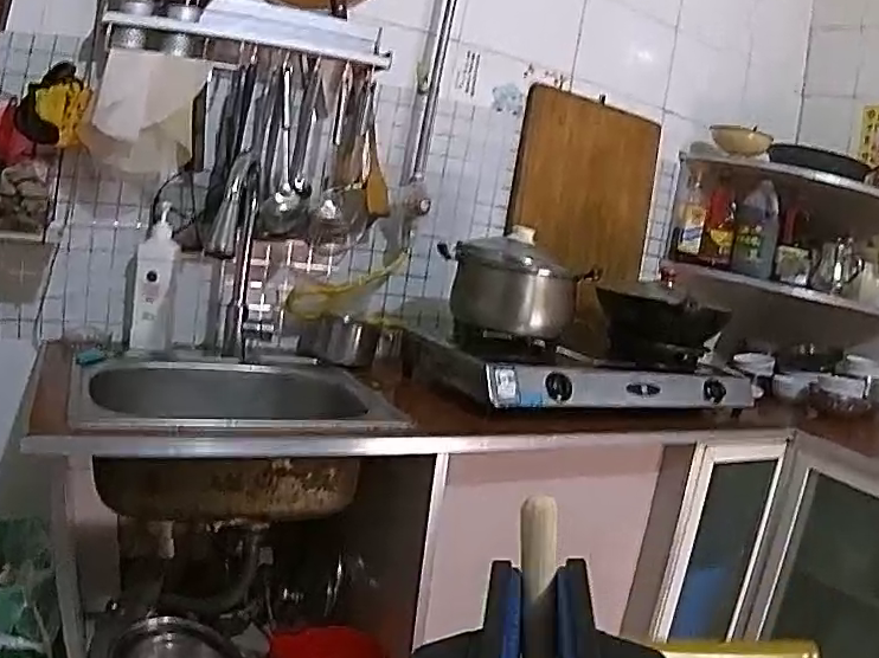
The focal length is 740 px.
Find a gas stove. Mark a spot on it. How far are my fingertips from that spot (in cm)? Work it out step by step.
Where the fingertips would meet: at (534, 595), depth ≈ 13.1 cm
Gas stove: at (507, 374), depth ≈ 122.6 cm
Ahead = object depth - fingertip depth = 122.6 - 13.1 = 109.5 cm
Right of the fingertips ≈ -4.7 cm
Down from the fingertips ≈ -8.5 cm
Distance = sqrt(ahead^2 + right^2 + down^2) = sqrt(109.5^2 + (-4.7)^2 + (-8.5)^2) = 109.9 cm
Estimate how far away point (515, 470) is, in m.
1.245
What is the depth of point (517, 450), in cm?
117.3
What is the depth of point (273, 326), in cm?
140.6
